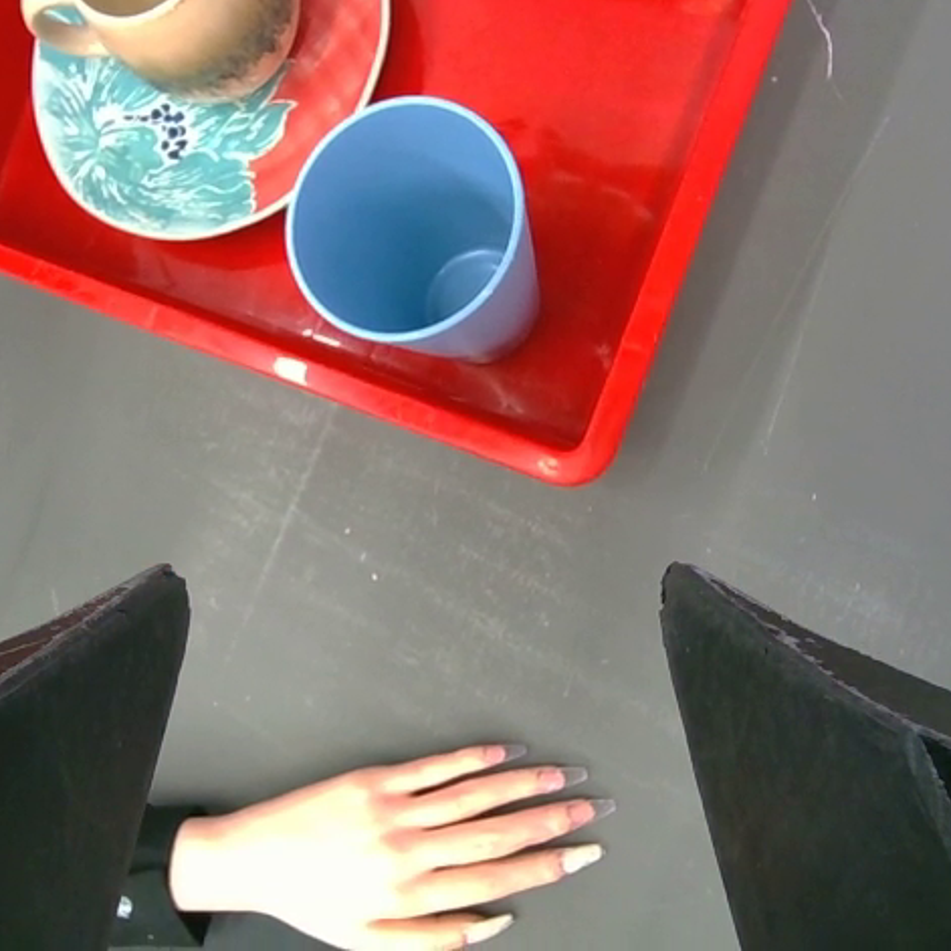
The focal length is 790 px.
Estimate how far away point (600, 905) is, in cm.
37.5
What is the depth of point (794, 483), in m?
0.36
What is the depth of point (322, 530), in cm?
42.2
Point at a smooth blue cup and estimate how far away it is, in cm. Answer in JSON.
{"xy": [410, 249], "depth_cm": 36.5}
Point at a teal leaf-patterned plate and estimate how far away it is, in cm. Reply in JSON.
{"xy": [168, 168], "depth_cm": 43.6}
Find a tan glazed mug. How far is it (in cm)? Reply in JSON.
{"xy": [204, 41], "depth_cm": 35.9}
